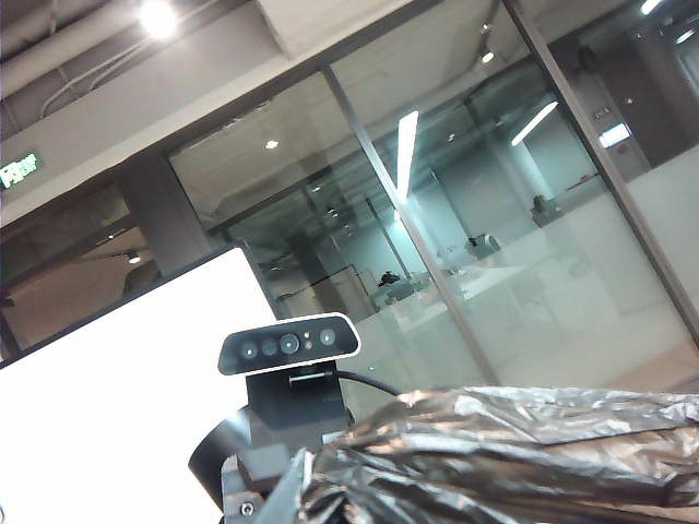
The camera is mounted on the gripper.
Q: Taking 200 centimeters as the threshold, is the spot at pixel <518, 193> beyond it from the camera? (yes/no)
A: Yes
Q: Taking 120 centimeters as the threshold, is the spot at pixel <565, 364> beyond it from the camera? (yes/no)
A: Yes
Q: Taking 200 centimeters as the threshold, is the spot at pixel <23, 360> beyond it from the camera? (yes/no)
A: No
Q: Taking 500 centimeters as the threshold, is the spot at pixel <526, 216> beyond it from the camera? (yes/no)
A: No
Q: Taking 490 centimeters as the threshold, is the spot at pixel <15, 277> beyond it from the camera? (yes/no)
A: No
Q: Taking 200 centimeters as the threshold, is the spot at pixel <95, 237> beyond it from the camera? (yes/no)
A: Yes
